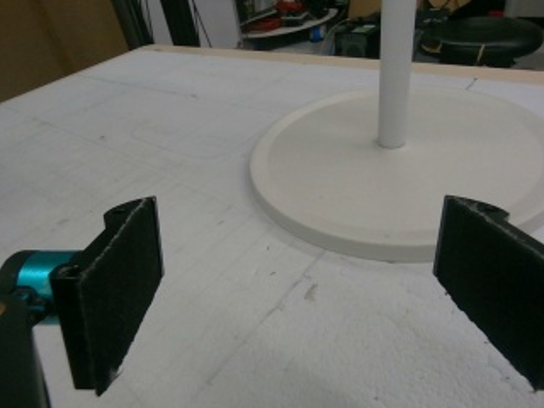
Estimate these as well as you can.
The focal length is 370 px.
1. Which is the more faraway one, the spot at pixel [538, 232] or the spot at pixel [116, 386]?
The spot at pixel [538, 232].
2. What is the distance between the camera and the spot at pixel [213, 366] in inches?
6.4 in.
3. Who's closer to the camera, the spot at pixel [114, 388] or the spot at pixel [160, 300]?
The spot at pixel [114, 388].
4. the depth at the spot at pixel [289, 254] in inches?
8.3 in.
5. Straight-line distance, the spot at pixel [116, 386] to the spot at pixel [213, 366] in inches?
1.7 in.
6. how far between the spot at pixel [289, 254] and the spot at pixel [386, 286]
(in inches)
2.2 in.
